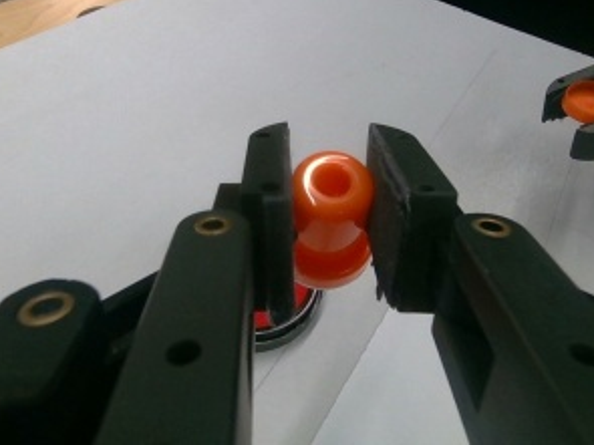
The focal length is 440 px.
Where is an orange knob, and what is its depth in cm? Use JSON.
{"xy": [331, 178], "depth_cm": 10.3}
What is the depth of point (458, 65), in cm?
38.4
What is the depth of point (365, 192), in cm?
10.0
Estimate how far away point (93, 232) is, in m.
0.23
